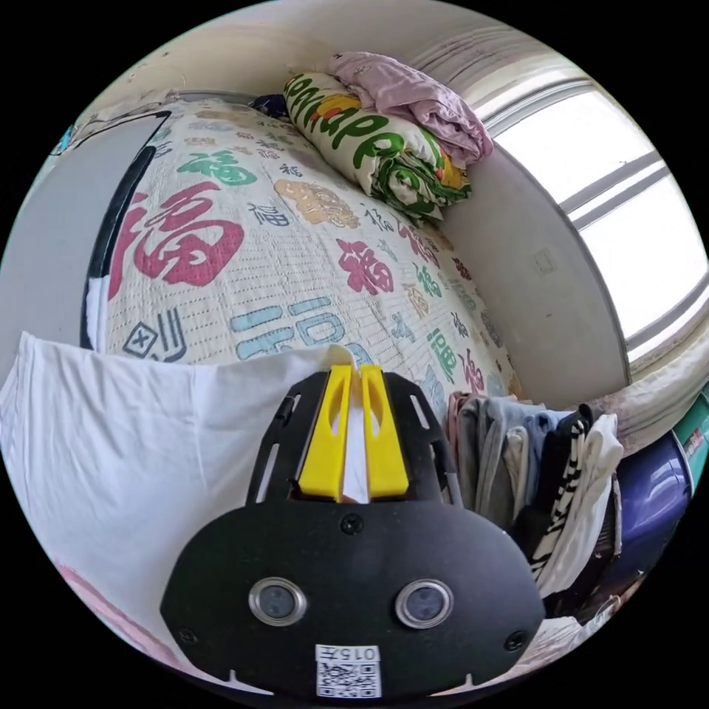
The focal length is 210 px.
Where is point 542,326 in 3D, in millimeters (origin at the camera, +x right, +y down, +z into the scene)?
(929, -171, 791)

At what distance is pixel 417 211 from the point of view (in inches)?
31.72

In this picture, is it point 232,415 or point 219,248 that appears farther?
point 219,248

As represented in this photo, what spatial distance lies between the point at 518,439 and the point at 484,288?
0.944 meters

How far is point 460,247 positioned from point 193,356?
4.126ft

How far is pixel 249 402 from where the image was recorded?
0.622 ft

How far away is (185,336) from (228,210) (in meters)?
0.244

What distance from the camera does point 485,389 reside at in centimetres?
58.3

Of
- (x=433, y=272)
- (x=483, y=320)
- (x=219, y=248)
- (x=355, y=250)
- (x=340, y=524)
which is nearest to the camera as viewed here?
(x=340, y=524)

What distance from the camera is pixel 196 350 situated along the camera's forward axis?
6.87 inches

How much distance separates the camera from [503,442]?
11.72 inches

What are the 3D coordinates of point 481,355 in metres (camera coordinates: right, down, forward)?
(0.436, -0.018, 0.663)

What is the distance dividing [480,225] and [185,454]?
1.349 meters

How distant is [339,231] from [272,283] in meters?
0.254

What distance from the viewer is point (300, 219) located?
0.354m

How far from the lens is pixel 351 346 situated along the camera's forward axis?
0.305 m

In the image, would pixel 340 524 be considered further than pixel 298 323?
No

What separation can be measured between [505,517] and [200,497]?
1.504 feet

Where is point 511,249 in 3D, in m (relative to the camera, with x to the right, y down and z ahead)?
(0.779, -0.566, 0.793)

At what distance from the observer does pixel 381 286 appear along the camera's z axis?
0.421 metres

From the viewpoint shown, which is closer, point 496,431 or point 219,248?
point 219,248

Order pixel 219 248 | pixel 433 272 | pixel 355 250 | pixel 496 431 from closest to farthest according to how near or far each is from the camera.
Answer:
pixel 219 248 < pixel 496 431 < pixel 355 250 < pixel 433 272

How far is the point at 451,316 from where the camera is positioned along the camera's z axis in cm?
61.2
